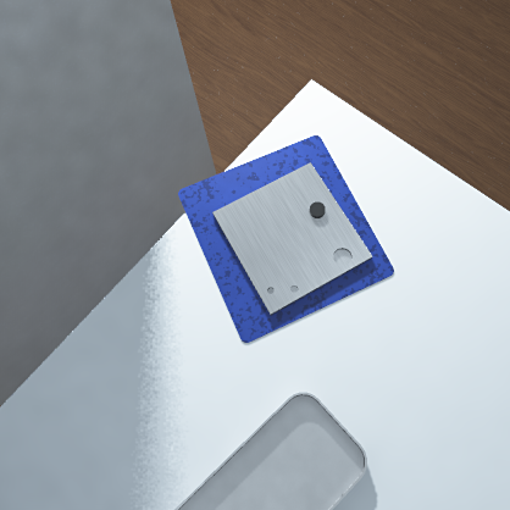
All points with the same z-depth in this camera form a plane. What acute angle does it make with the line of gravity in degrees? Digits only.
71

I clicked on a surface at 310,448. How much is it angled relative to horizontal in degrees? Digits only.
0

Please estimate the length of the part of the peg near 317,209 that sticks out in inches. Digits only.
0.3

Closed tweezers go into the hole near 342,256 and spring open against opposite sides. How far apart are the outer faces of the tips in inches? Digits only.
1.1

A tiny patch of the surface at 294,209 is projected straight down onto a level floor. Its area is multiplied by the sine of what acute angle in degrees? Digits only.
90

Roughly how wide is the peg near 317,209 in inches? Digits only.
1.0

